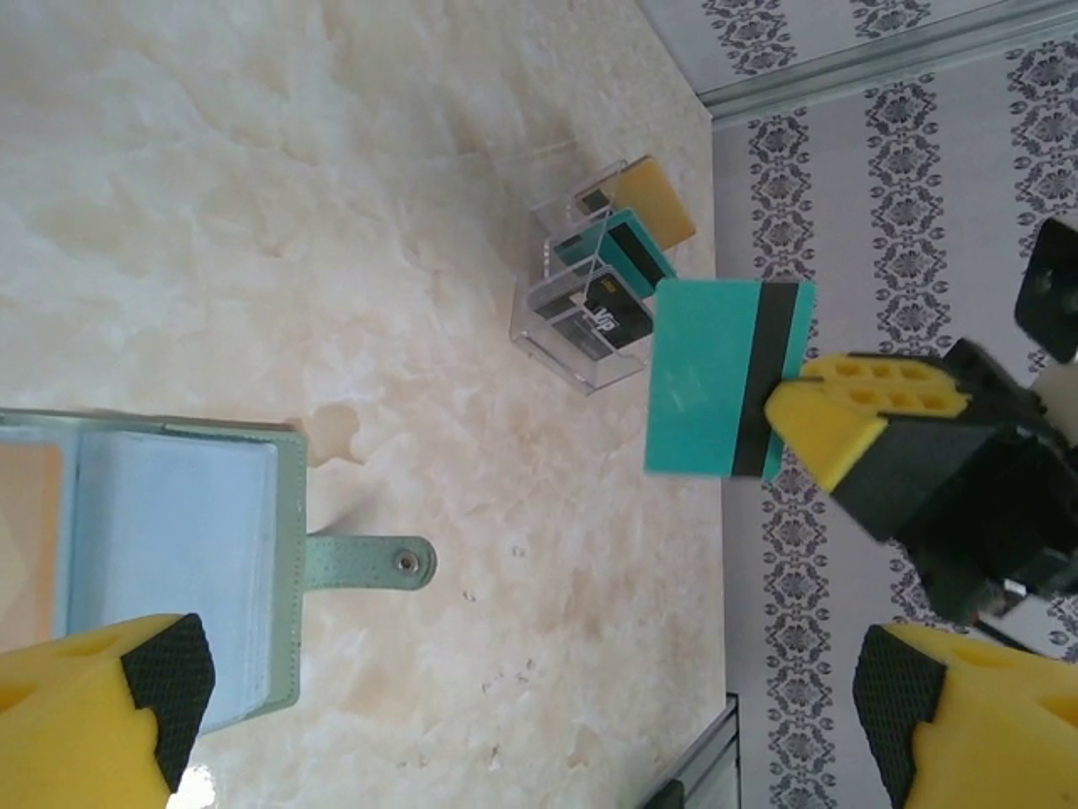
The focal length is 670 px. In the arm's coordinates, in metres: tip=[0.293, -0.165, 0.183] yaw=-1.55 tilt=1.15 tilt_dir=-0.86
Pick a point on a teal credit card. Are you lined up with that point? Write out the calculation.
Teal credit card: pixel (731, 337)
Going straight down, the gripper lands at: (9, 586)
Offset right in the image ~ 0.150 m
Offset up in the image ~ 0.083 m
Image right, in the arm's axes = (cos(yaw), sin(yaw)) = (cos(-1.55), sin(-1.55)) = (0.021, -1.000)
Image up, in the arm's axes = (-sin(yaw), cos(yaw)) = (1.000, 0.021)
Move = offset right * image right + offset up * image up = 0.150 * (0.021, -1.000) + 0.083 * (1.000, 0.021) = (0.086, -0.148) m
Goal = tip + move = (0.293, -0.165) + (0.086, -0.148) = (0.379, -0.313) m
Distance to move = sqrt(0.086**2 + (-0.148)**2) = 0.171 m
Lined up (within 0.02 m)? 0.171 >= 0.02, so no
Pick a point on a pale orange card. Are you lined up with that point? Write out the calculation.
Pale orange card: pixel (31, 467)
Going straight down, the gripper lands at: (9, 586)
Offset right in the image ~ 0.002 m
Offset up in the image ~ 0.032 m
Image right, in the arm's axes = (cos(yaw), sin(yaw)) = (cos(-1.55), sin(-1.55)) = (0.021, -1.000)
Image up, in the arm's axes = (-sin(yaw), cos(yaw)) = (1.000, 0.021)
Move = offset right * image right + offset up * image up = 0.002 * (0.021, -1.000) + 0.032 * (1.000, 0.021) = (0.032, -0.001) m
Goal = tip + move = (0.293, -0.165) + (0.032, -0.001) = (0.325, -0.166) m
Distance to move = sqrt(0.032**2 + (-0.001)**2) = 0.032 m
Lined up (within 0.02 m)? 0.032 >= 0.02, so no
